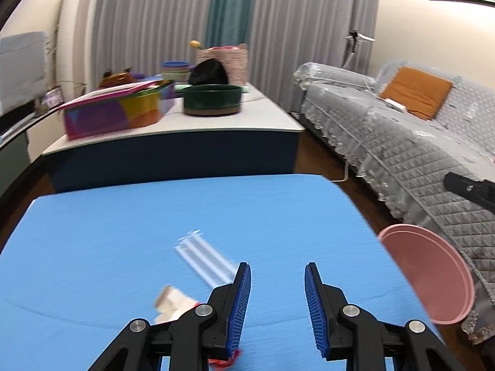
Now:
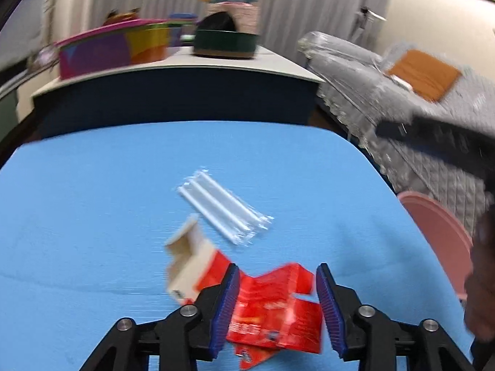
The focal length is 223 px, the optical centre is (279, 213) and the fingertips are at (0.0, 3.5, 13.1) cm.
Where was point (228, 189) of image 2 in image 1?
[216, 247]
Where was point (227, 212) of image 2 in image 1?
[213, 268]
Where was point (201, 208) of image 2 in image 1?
[193, 264]
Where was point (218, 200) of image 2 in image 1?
[207, 257]
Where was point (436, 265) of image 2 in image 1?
[413, 298]
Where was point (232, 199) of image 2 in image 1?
[218, 258]
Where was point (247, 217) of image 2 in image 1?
[230, 272]
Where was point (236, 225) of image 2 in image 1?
[221, 279]
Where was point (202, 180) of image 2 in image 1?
[194, 240]
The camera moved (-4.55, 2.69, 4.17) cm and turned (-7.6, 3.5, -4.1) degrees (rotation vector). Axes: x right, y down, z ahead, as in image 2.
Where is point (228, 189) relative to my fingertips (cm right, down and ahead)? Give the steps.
In image 1: (216, 247)
Lens distortion: small
Without the rotation = (216, 247) rotated by (7.6, -3.5, 4.1) degrees = (200, 212)
Parallax in x = 200 - 228 = -28 px
Pixels from centre = 200 - 279 = -79 px
Depth = (focal length × move right - pixels from centre × move ahead) / parallax = (223 × (-4.55) - (-79) × 4.17) / (-28) = (-1014.65 - (-329.43)) / (-28) = -685.22 / (-28) = 24.5 cm
Right of the camera = (x - centre x) × depth / focal length = (228 - 279) × 24.5 / 223 = -5.6 cm
Down from the camera = (y - centre y) × depth / focal length = (189 - 213) × 24.5 / 223 = -2.6 cm
From the fingertips = (right, down, depth) - fingertips = (-5.6, -2.6, 24.5) - (0.0, 3.5, 13.1) = (-5.6, -6.1, 11.4) cm
Would closing now pinch that exact spot? no
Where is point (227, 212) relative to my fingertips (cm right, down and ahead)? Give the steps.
In image 1: (213, 268)
Lens distortion: too large to triangulate
Depth by eye ≈ 20.7 cm
Right of the camera = (x - centre x) × depth / focal length = (227 - 279) × 20.7 / 223 = -4.8 cm
Down from the camera = (y - centre y) × depth / focal length = (212 - 213) × 20.7 / 223 = -0.1 cm
From the fingertips = (right, down, depth) - fingertips = (-4.8, -0.1, 20.7) - (0.0, 3.5, 13.1) = (-4.8, -3.6, 7.6) cm
Would closing now pinch that exact spot? no
